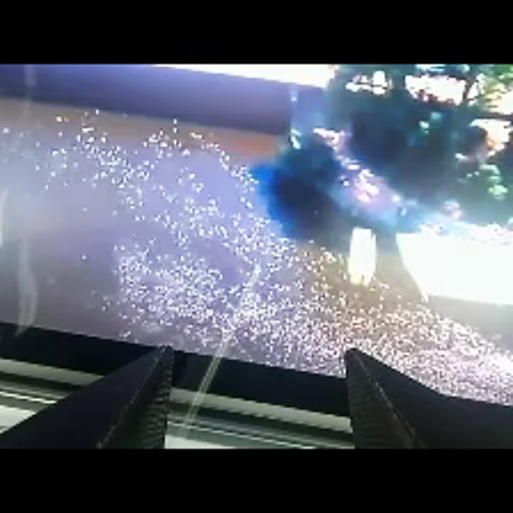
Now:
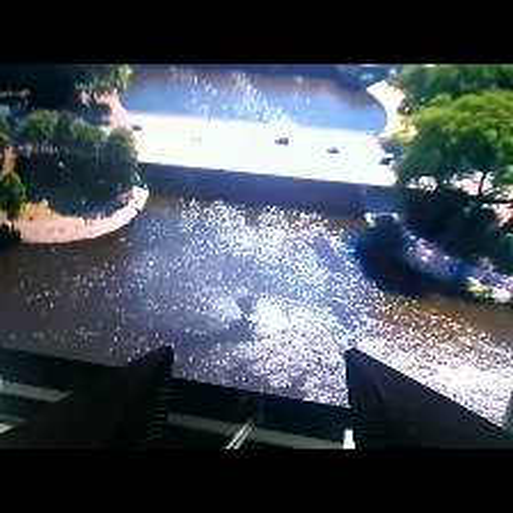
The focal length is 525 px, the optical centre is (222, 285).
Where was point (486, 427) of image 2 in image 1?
on the gripper
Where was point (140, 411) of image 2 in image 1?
on the gripper
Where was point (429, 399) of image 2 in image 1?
on the gripper
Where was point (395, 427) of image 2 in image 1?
on the gripper
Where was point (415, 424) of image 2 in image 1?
on the gripper
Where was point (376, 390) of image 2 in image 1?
on the gripper
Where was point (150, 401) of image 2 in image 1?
on the gripper
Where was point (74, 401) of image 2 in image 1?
on the gripper
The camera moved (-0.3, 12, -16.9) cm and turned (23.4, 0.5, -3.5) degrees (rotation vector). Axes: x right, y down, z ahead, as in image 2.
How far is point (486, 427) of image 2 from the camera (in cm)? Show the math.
In image 1: it moves with the camera, so can't triangulate
Depth by eye ≈ 11.2 cm
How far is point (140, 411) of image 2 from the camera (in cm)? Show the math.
In image 1: it moves with the camera, so can't triangulate
Depth by eye ≈ 13.7 cm
